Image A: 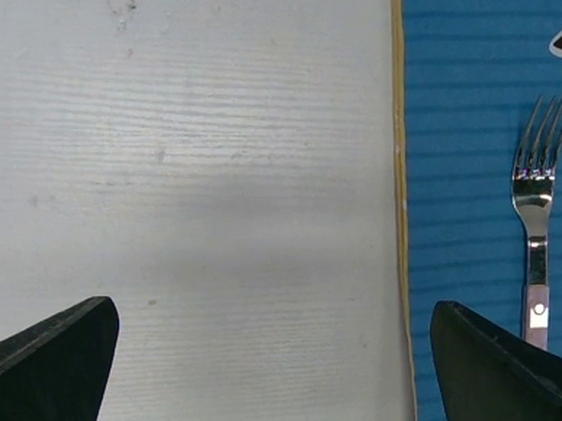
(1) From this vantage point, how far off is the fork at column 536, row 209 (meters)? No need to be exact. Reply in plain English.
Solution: Its depth is about 0.30 m.
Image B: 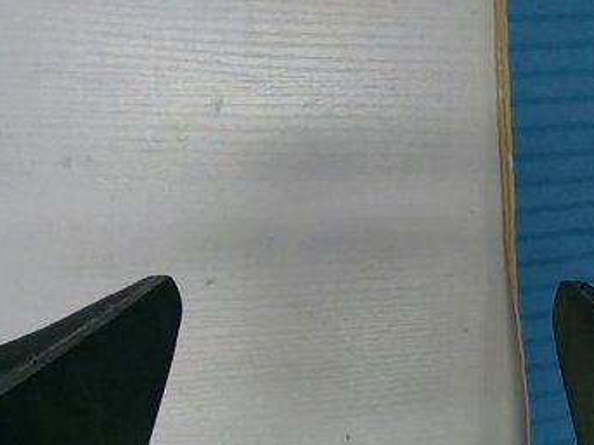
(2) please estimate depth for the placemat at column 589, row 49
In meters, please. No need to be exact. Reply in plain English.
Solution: It's 0.27 m away.
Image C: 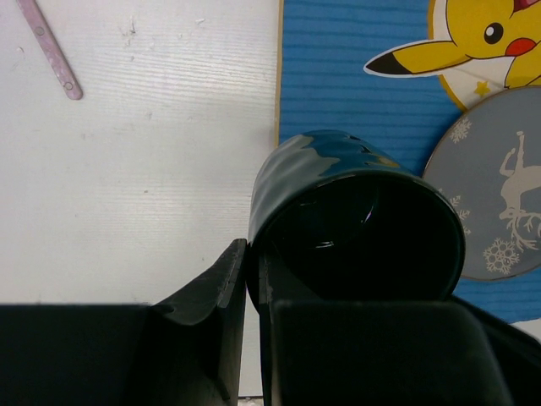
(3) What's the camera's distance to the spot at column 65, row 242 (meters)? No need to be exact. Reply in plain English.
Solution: 0.33 m.
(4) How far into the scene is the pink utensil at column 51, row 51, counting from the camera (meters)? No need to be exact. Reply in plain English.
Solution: Estimated at 0.28 m.
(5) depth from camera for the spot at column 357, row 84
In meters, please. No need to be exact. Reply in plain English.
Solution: Estimated at 0.31 m.
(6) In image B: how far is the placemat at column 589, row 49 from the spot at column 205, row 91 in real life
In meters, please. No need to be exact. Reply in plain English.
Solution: My estimate is 0.16 m.
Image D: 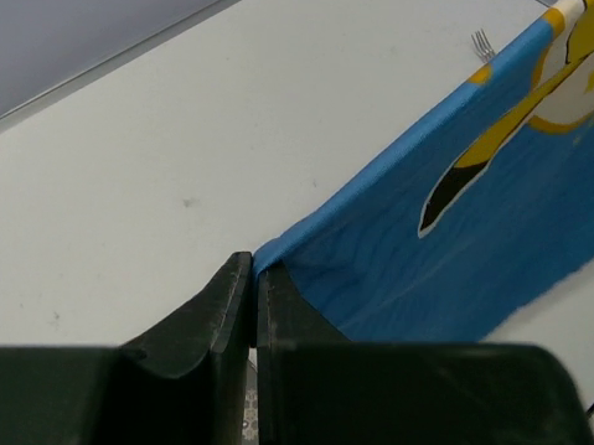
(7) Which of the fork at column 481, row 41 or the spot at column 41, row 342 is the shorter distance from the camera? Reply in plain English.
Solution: The spot at column 41, row 342, by the look of it.
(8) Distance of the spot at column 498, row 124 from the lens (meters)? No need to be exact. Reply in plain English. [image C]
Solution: The depth is 0.33 m.
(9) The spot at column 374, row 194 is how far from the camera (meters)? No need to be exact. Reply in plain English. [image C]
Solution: Roughly 0.19 m from the viewpoint.
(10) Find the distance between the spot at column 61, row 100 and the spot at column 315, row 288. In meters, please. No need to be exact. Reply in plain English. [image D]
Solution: That's roughly 0.64 m.
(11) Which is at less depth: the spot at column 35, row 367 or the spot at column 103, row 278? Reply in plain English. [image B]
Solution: The spot at column 35, row 367 is nearer.
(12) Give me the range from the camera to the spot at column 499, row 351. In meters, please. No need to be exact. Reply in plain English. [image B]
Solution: The camera is 0.29 m from the spot at column 499, row 351.
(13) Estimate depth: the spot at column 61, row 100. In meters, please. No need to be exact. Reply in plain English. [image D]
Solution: Maybe 0.66 m.
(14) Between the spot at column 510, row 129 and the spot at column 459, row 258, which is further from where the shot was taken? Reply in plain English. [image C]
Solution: Probably the spot at column 510, row 129.
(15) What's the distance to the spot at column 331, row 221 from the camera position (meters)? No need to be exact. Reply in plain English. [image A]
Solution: Maybe 0.29 m.
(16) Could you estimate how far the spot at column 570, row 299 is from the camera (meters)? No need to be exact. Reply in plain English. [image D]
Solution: The spot at column 570, row 299 sits about 0.52 m away.
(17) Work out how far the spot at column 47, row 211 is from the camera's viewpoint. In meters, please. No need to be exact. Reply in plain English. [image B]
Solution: The depth is 0.29 m.
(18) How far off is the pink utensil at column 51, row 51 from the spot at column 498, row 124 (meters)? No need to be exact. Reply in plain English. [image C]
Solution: Just about 0.42 m.
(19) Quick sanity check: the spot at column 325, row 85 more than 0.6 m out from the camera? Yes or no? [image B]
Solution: no
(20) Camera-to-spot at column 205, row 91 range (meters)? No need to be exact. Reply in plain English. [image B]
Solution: The depth is 0.28 m.
